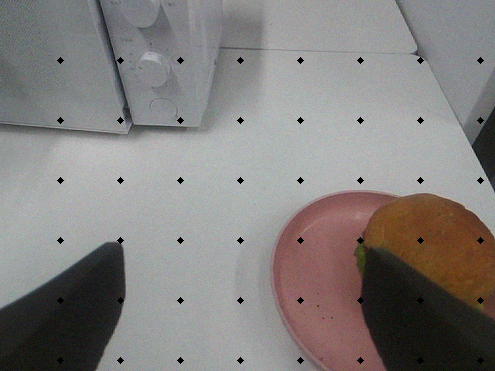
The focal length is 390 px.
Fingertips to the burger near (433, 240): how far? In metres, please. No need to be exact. about 0.22 m
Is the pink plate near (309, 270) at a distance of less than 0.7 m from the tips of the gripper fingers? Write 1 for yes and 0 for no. 1
